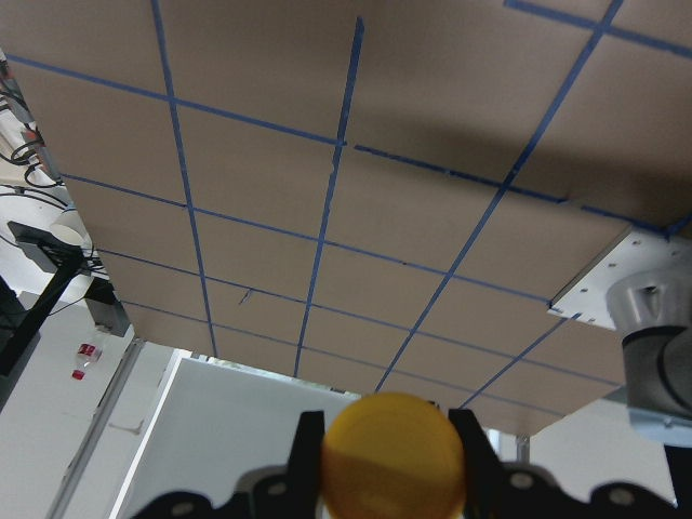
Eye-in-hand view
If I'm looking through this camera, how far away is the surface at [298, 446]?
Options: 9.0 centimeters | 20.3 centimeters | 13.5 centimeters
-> 13.5 centimeters
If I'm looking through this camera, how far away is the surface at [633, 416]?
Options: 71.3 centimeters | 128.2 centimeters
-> 71.3 centimeters
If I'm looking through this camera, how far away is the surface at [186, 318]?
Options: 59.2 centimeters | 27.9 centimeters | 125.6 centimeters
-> 125.6 centimeters
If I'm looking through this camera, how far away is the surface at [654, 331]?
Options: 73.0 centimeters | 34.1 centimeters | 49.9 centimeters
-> 73.0 centimeters
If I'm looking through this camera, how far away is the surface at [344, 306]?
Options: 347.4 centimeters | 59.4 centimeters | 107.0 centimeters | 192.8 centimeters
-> 107.0 centimeters
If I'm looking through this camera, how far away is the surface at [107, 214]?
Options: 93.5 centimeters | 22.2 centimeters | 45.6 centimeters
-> 93.5 centimeters
